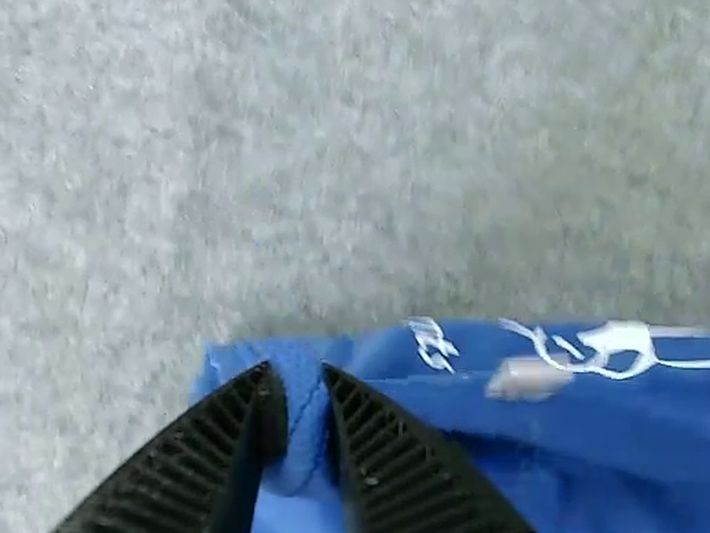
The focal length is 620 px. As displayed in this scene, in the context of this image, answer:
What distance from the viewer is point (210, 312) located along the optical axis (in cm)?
27.3

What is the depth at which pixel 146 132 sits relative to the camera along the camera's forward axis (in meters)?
0.27

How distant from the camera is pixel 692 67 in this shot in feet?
0.92

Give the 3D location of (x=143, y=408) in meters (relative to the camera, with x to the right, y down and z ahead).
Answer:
(-0.093, 0.063, 0.271)

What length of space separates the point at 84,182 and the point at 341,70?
0.12m

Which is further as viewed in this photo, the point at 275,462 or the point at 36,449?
the point at 36,449

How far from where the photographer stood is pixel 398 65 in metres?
0.28

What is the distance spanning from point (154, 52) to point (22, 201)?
0.287 ft

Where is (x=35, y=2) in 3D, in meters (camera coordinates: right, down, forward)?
(-0.141, -0.117, 0.272)

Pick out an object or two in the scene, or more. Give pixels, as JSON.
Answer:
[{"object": "blue shirt", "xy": [617, 489]}]

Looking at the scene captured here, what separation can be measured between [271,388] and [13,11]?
24.4cm

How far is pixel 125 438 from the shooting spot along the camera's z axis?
0.887ft

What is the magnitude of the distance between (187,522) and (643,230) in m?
0.25

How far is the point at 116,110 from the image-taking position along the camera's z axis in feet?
0.90

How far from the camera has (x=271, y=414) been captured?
11.9 cm

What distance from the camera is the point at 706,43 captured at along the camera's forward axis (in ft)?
0.92

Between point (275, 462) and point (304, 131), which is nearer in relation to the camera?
point (275, 462)
